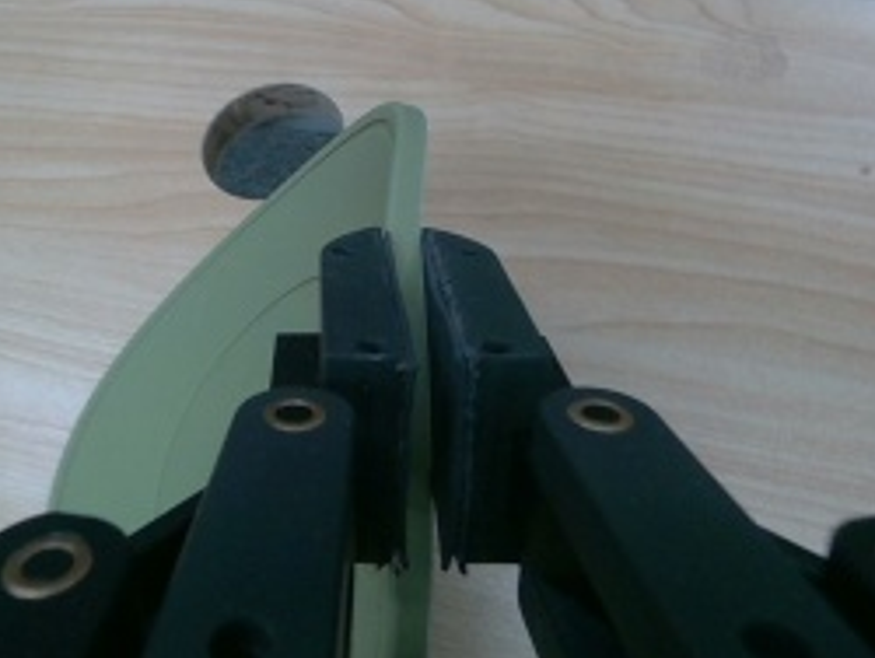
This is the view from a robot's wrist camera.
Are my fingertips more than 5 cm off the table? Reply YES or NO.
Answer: YES
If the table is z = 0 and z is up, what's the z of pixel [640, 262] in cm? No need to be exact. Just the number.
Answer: 0
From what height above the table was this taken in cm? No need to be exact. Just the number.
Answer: 20
